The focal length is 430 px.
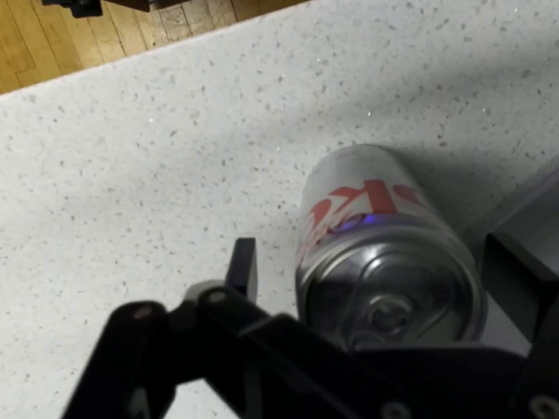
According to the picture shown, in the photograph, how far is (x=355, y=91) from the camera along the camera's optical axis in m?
0.202

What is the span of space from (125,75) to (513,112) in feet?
0.611

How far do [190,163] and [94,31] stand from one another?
3.832 feet

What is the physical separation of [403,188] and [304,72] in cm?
7.8

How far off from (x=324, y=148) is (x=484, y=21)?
0.090 meters

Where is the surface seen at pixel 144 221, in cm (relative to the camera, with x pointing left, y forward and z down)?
(7.4, 23.5, 0.7)

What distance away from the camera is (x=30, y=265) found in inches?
9.97

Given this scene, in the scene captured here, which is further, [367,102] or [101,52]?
[101,52]

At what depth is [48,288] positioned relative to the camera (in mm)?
258

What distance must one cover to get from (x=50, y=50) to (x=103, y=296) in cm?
121.7

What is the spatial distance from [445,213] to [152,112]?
15.7 centimetres

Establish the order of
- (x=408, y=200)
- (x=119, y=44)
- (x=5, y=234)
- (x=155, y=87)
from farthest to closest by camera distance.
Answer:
1. (x=119, y=44)
2. (x=5, y=234)
3. (x=155, y=87)
4. (x=408, y=200)

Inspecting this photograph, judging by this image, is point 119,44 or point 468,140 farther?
point 119,44

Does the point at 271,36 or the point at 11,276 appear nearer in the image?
the point at 271,36

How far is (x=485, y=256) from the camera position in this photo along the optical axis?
15.8 cm

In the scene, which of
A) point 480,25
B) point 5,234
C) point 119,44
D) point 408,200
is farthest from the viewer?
point 119,44

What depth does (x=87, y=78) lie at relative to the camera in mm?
213

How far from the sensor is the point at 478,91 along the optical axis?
0.197m

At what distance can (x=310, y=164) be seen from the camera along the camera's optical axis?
216 millimetres

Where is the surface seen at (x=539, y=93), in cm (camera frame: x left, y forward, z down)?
(-12.0, 19.4, -5.4)

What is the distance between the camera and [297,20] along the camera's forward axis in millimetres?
194

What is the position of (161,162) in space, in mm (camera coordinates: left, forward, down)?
(61, 223, -24)

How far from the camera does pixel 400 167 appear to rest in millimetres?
193
